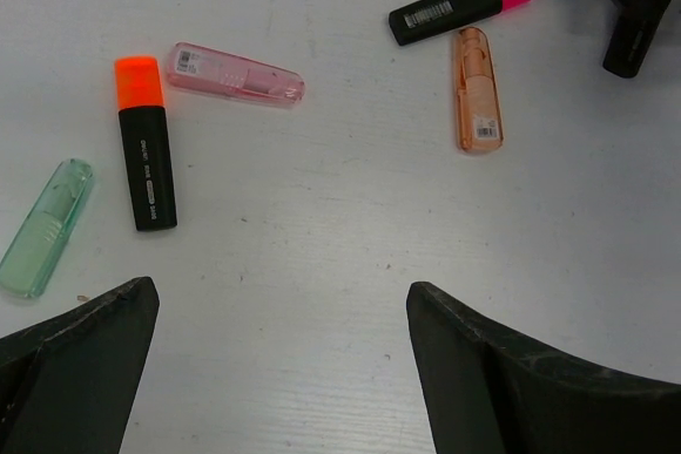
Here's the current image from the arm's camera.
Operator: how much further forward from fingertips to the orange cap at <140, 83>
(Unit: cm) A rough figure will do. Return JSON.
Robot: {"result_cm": 16}
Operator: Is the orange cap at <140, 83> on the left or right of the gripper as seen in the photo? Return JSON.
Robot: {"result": "left"}
